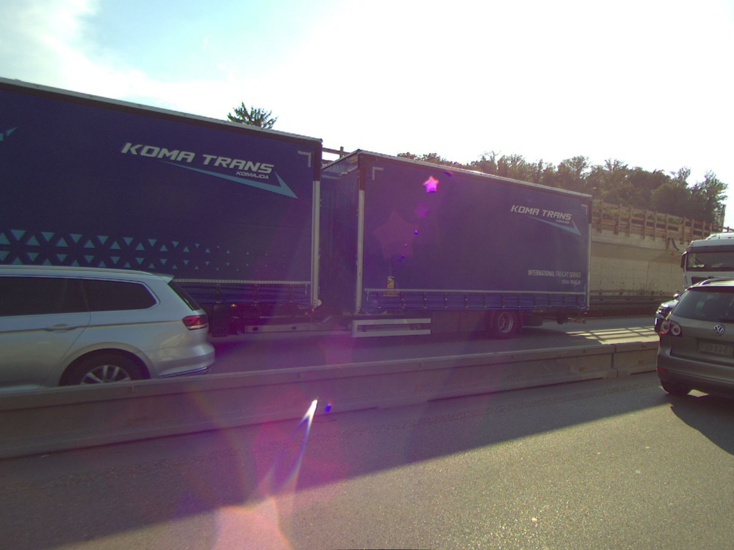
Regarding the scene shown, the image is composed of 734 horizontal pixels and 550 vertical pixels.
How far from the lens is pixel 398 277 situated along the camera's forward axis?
32.2 ft

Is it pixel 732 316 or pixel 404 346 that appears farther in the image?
pixel 404 346

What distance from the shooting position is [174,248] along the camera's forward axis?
7.65 m

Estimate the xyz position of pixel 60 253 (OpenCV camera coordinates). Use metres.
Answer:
(-4.53, -0.31, 6.91)

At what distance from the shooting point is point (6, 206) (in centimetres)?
661

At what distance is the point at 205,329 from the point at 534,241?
9.41 metres

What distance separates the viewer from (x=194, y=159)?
307 inches

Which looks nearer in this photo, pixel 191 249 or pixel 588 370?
pixel 588 370

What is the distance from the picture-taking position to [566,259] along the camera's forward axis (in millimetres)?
12549

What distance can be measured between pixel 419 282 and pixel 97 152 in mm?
6372

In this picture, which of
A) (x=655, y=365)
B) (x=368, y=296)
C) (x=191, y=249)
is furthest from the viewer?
(x=368, y=296)

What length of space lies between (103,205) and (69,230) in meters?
0.59

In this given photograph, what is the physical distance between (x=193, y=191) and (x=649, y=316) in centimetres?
700

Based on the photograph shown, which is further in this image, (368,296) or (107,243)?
(368,296)

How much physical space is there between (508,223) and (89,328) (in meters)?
9.56

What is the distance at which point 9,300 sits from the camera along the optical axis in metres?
4.23

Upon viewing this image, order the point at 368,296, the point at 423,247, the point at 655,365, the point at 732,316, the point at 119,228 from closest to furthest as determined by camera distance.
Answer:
the point at 732,316
the point at 655,365
the point at 119,228
the point at 368,296
the point at 423,247

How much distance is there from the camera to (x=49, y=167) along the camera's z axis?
22.4 ft

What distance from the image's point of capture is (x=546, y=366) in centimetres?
645

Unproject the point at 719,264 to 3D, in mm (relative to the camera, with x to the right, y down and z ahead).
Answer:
(15460, -436, 19085)

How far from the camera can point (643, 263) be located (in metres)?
28.7

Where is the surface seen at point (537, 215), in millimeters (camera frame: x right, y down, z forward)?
(4627, -1555, 12005)

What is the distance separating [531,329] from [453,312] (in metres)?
3.43
